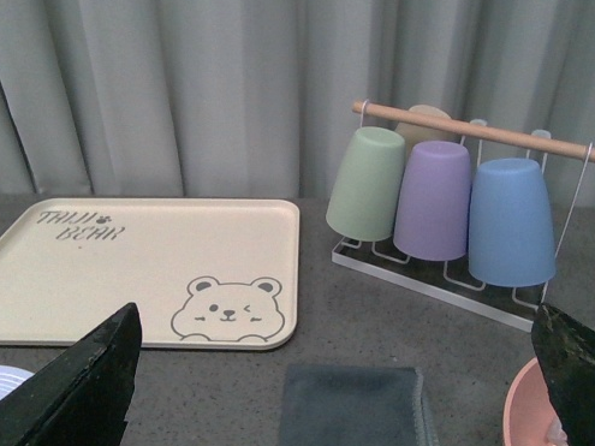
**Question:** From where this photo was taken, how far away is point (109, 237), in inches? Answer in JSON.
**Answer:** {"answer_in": 24.6}

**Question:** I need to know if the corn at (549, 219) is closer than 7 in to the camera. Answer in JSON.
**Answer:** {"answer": null}

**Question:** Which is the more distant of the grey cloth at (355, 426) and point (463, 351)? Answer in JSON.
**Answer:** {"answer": "point (463, 351)"}

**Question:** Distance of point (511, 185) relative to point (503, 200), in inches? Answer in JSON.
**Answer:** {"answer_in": 0.6}

